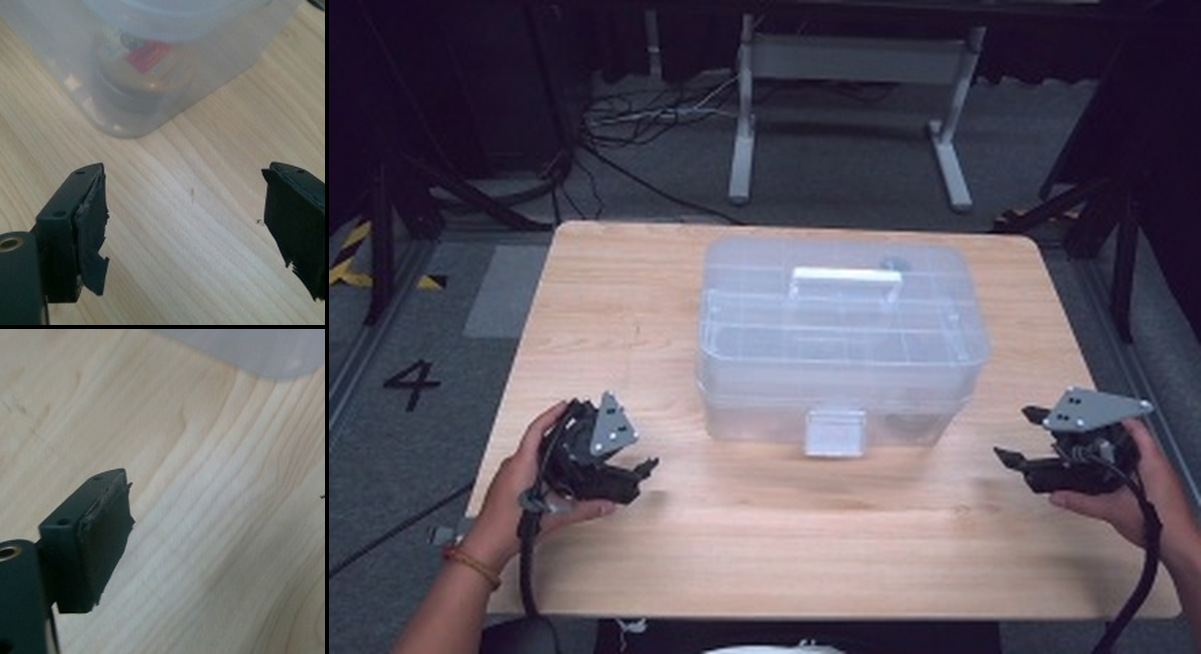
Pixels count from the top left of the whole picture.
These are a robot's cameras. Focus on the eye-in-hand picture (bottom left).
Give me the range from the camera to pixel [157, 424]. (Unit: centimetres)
18.1 cm

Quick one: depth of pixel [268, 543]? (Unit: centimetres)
12.9 cm

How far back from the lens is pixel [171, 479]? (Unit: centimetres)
16.3 cm

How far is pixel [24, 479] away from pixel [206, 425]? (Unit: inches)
4.9 in

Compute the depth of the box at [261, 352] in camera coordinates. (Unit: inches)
6.7 in

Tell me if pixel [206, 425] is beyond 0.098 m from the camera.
Yes

